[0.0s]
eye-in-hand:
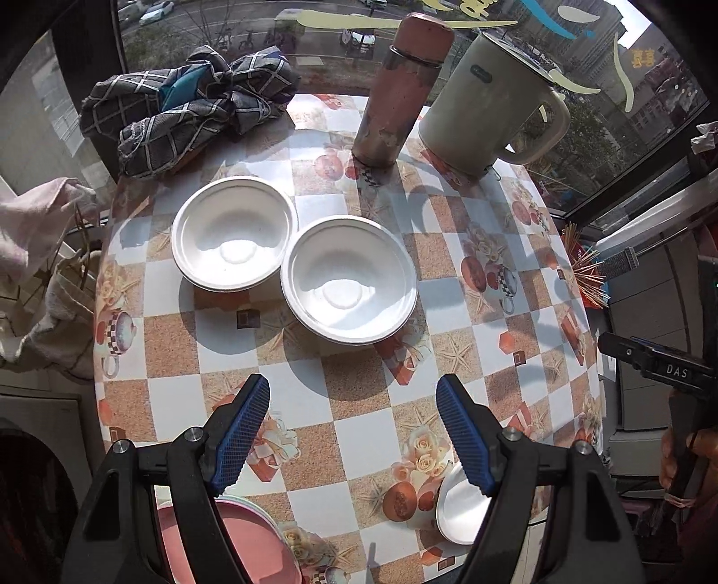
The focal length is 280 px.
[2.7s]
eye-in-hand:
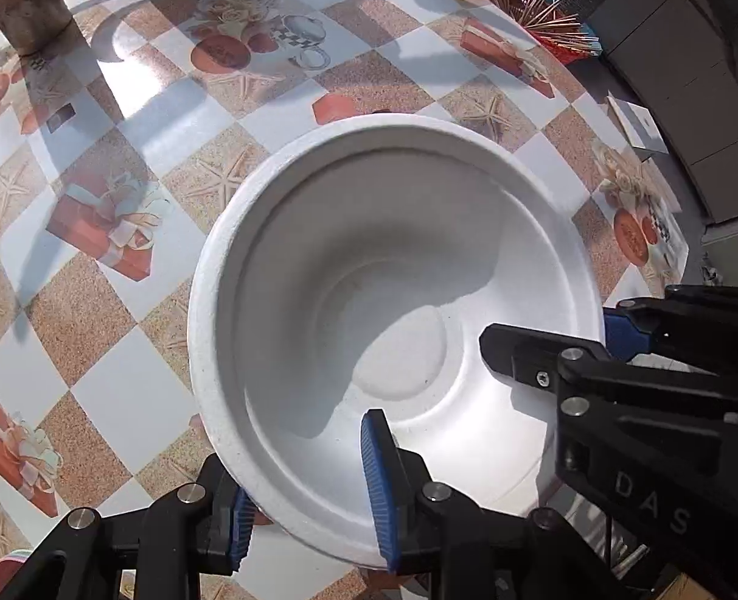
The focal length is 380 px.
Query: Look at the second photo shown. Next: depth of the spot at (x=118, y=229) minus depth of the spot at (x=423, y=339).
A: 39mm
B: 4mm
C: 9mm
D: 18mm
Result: A
